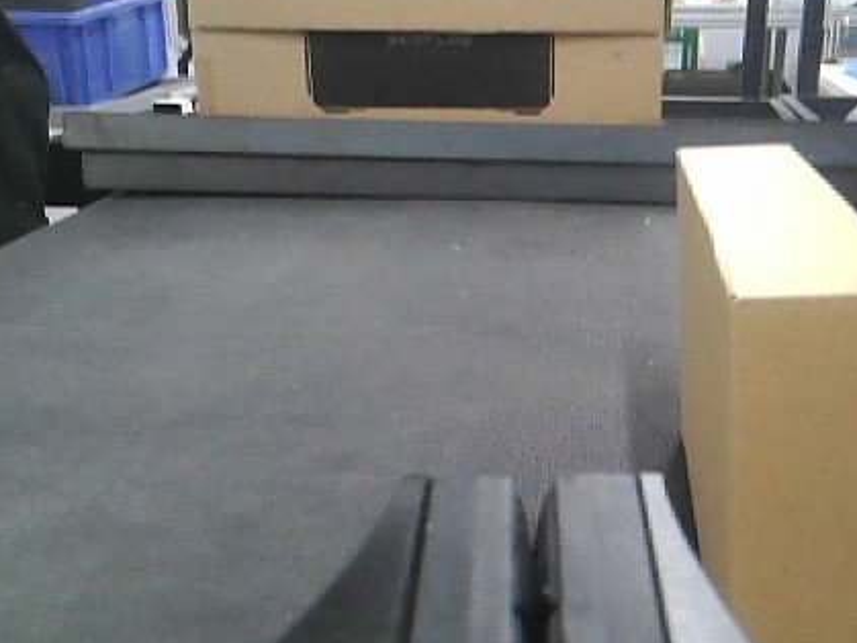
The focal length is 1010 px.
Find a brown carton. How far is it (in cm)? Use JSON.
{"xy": [426, 3], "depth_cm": 97.5}
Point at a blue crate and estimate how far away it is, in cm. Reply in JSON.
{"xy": [91, 35], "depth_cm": 160.6}
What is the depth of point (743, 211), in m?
0.355
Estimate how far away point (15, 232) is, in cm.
115.9
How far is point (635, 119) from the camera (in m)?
1.010
